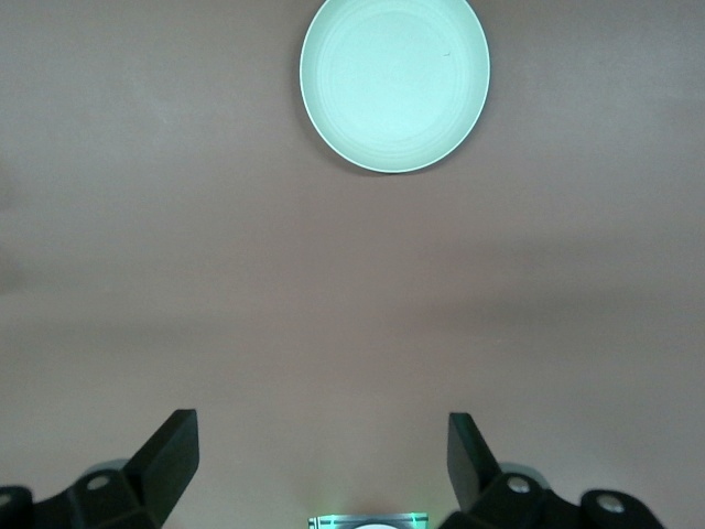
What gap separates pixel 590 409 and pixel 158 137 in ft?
2.40

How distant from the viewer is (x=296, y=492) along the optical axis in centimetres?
68.2

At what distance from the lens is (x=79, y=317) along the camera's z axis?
0.60 m

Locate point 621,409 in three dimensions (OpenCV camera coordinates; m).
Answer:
(0.409, 0.220, 0.649)

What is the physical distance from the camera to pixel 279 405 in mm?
642

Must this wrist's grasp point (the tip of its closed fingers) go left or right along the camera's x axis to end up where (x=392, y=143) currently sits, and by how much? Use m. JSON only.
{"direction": "right", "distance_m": 0.058}

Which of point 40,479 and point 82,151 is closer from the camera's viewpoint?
point 82,151

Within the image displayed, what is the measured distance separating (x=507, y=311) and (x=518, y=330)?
34 mm

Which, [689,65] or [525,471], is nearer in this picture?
[689,65]

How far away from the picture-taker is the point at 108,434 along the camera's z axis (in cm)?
65.3

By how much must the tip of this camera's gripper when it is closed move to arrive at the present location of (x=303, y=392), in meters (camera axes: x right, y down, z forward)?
(-0.067, 0.130, 0.473)

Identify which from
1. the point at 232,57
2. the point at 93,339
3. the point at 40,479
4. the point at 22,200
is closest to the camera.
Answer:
the point at 232,57

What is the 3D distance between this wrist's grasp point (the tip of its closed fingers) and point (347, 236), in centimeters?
42.6

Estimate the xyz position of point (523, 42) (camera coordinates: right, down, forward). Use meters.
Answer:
(0.206, -0.274, 0.518)

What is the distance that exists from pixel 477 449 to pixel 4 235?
0.69 meters

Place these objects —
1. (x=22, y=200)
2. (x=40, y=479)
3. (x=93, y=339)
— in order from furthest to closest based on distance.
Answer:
1. (x=40, y=479)
2. (x=93, y=339)
3. (x=22, y=200)

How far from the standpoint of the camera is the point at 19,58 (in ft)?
1.70

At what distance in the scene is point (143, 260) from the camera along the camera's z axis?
1.916ft

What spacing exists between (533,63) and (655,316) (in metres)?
0.40

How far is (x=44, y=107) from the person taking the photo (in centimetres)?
53.3

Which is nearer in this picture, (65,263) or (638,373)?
(65,263)

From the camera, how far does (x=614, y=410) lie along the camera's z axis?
2.127 feet

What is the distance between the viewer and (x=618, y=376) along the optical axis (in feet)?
2.08

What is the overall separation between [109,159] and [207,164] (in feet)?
0.42

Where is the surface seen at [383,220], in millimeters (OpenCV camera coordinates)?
(38, -61, 573)

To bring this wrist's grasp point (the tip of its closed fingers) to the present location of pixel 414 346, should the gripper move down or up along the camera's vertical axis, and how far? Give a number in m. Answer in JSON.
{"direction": "down", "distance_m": 0.057}

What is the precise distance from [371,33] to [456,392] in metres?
0.51
